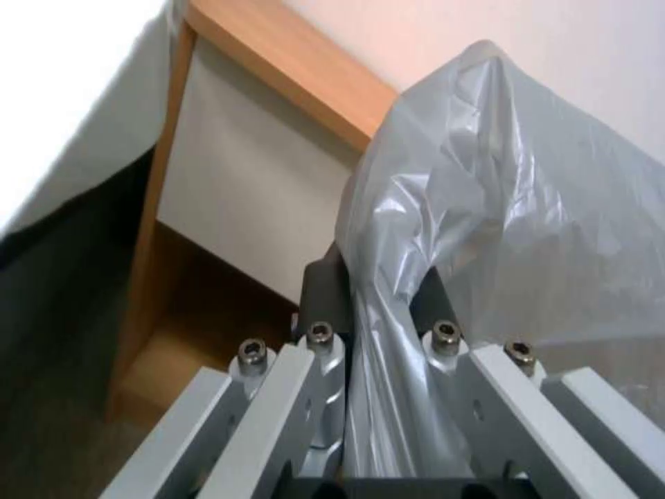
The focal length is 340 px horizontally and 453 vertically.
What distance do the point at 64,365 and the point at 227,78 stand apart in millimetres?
422

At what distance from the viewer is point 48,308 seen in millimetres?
500

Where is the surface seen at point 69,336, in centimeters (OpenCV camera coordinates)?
(-39.5, 9.9, 49.9)

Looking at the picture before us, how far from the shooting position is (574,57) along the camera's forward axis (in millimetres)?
557

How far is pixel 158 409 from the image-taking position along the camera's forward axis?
17.82 inches

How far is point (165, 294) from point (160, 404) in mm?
116

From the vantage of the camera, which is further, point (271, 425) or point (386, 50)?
point (386, 50)

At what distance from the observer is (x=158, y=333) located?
0.506m

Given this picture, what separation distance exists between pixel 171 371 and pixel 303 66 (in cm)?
37.1

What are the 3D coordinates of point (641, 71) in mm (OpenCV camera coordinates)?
(509, -219, 558)

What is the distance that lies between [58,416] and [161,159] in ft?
1.083

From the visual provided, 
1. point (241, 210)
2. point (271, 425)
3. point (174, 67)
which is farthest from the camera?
point (241, 210)

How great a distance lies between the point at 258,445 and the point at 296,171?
254mm

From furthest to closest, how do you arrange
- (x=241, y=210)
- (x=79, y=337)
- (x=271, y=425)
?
(x=79, y=337) > (x=241, y=210) > (x=271, y=425)

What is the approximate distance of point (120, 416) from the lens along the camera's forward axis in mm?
466

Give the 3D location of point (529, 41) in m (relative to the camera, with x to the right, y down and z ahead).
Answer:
(0.320, -0.254, 0.552)

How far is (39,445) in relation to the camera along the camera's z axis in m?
0.412

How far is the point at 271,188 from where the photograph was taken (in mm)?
313

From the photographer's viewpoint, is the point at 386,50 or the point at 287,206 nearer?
the point at 287,206

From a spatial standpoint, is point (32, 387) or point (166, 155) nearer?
point (166, 155)

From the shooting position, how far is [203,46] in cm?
26.9

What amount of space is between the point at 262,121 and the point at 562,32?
53.2cm

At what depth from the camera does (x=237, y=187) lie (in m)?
0.315
